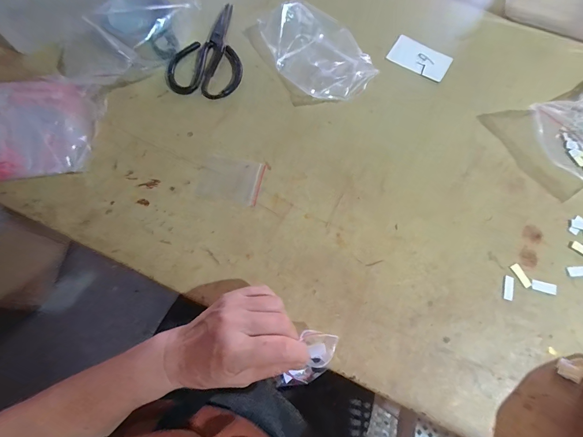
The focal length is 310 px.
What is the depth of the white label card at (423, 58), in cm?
48.6
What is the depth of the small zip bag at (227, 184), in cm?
40.5
